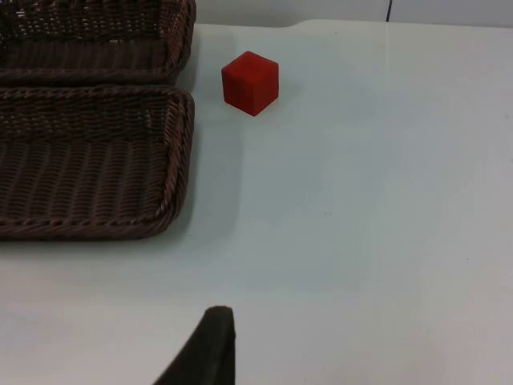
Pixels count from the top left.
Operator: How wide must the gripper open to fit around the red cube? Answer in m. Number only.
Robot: 0.08
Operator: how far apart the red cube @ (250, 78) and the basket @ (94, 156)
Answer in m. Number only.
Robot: 0.20
